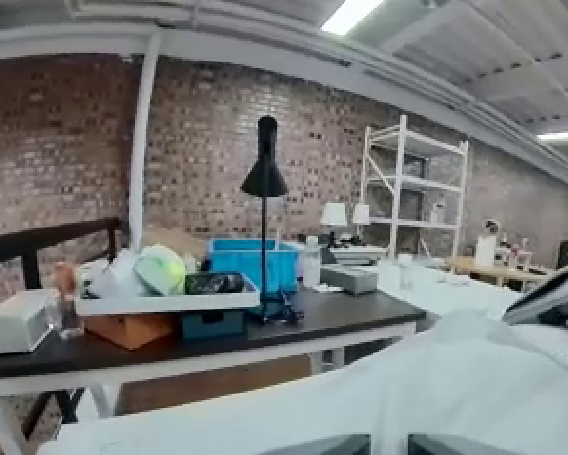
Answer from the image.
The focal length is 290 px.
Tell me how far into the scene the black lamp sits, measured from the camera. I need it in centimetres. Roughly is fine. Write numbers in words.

eighty-one centimetres

